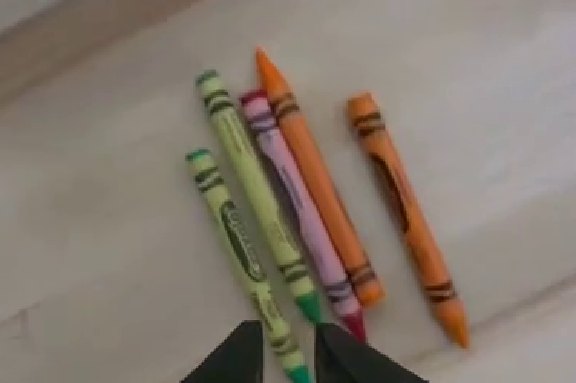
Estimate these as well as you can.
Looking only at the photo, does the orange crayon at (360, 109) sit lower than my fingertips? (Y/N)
N.
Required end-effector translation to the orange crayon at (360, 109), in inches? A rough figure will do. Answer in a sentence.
From the current fingertip position, the orange crayon at (360, 109) is reached by moving 1 inch to the right, 2 inches up and 3 inches forward.
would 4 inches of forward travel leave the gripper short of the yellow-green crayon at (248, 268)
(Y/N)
N
